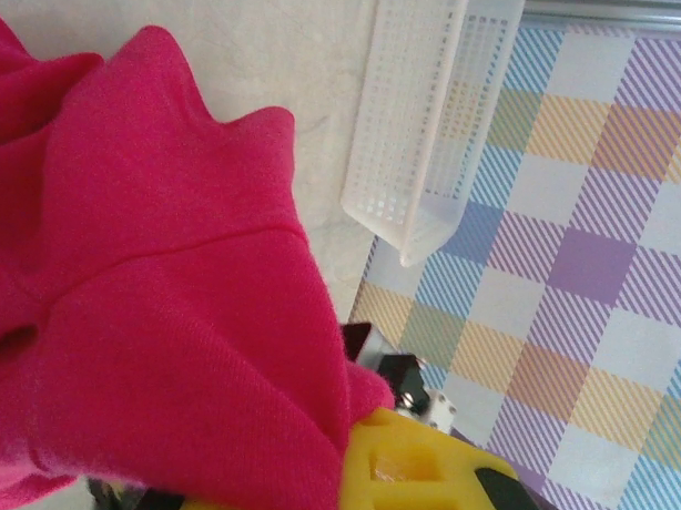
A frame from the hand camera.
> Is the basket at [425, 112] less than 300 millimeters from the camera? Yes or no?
no
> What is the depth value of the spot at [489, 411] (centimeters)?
I'd estimate 66.0 centimeters.
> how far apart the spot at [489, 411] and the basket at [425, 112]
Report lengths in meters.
Estimated: 0.468 meters.
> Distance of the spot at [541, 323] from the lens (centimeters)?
That's 63.4 centimeters.
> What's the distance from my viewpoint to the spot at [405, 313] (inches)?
Estimated at 28.2 inches.
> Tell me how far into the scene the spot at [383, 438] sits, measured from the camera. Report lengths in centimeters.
Around 7.2 centimeters.
